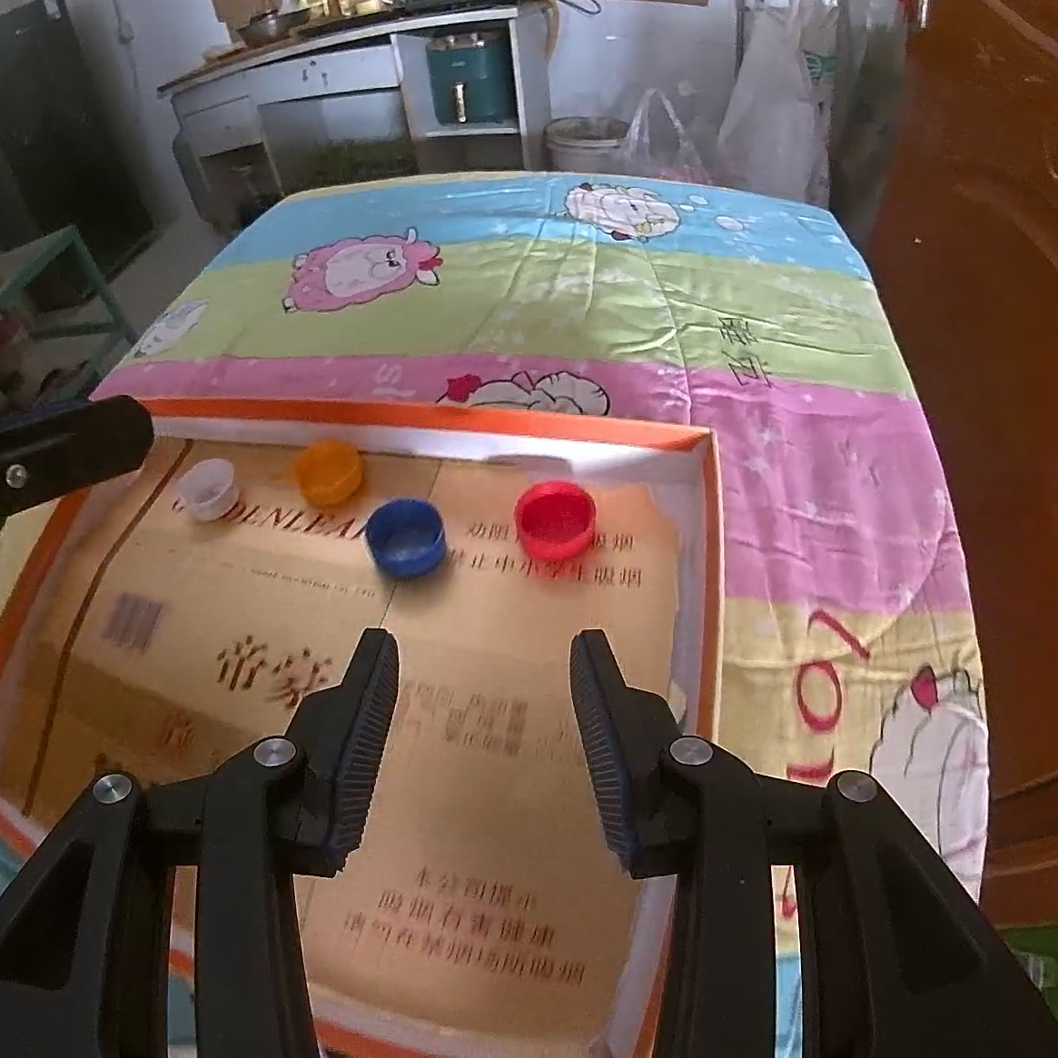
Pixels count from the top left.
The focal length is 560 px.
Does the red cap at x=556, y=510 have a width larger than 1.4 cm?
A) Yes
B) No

A

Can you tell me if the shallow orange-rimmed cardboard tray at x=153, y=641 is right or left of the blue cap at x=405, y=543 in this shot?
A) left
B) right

A

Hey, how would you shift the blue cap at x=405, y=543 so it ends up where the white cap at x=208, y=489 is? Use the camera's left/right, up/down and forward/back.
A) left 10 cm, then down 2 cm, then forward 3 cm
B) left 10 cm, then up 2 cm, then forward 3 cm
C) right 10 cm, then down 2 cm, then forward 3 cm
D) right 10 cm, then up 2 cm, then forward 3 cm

B

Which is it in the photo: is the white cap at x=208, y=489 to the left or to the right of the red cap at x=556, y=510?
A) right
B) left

B

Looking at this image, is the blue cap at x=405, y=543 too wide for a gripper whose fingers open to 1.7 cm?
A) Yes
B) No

A

